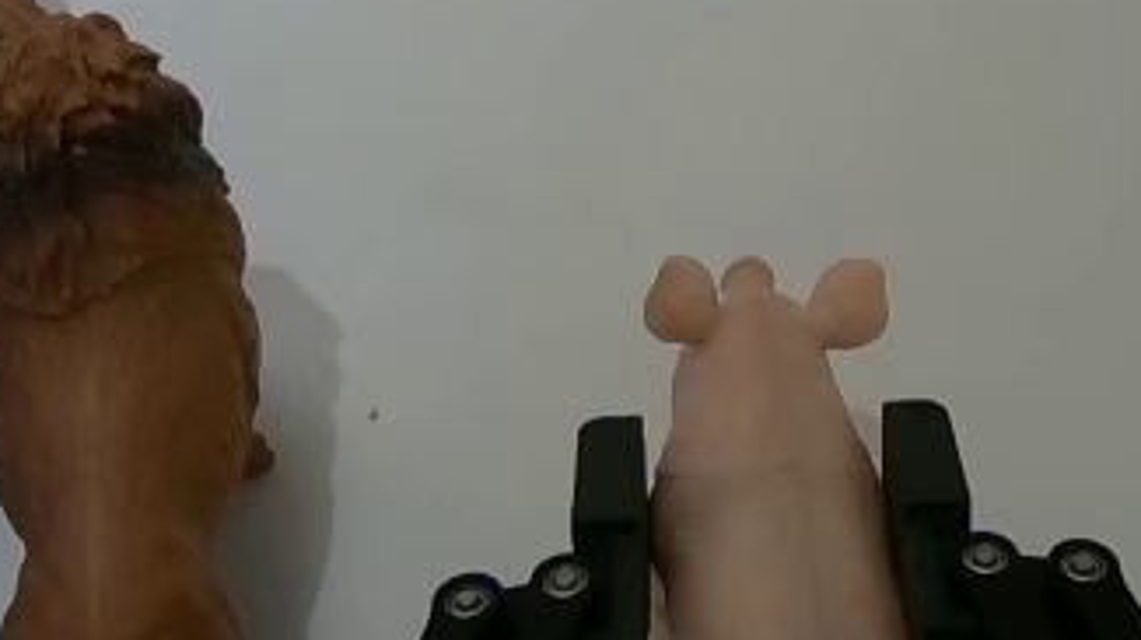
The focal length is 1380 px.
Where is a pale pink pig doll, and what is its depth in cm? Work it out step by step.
Position in the image: (768, 627)
Edge pixels: (657, 512), (877, 493)
Size in the image = √((877 − 657)² + (512 − 493)²) = 221 px
True size ≈ 2.6 cm
Depth = focal length × true size / size in the image = 1380 × 2.6 / 221 = 16.2 cm
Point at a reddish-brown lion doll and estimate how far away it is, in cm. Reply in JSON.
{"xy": [106, 400], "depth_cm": 14.6}
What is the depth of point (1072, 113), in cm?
25.4
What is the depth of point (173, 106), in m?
0.150
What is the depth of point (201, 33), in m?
0.242
